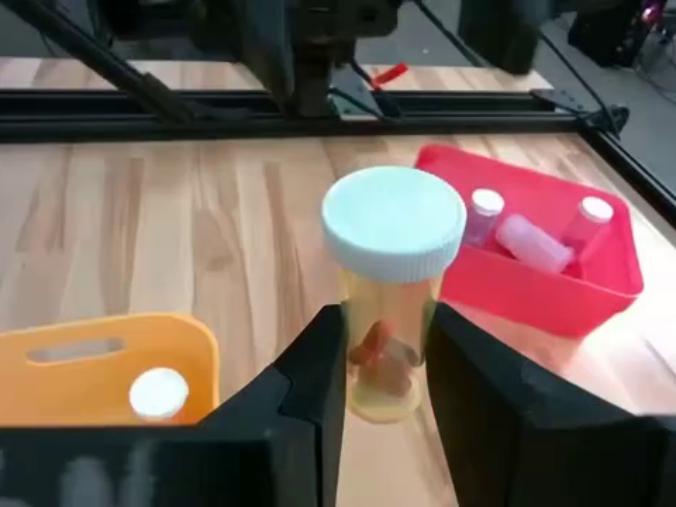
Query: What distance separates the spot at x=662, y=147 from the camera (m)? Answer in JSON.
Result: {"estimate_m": 2.329}
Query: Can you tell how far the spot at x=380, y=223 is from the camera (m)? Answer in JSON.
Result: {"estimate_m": 0.080}
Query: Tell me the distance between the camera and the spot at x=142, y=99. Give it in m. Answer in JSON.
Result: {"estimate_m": 0.452}
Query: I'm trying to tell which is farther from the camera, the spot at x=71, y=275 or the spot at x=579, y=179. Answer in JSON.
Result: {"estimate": "spot at x=579, y=179"}
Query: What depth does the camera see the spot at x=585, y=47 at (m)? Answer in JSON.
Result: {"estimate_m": 3.038}
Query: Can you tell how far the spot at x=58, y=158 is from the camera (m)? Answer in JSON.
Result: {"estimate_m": 0.445}
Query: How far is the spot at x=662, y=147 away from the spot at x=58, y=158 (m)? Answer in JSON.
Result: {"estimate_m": 2.759}
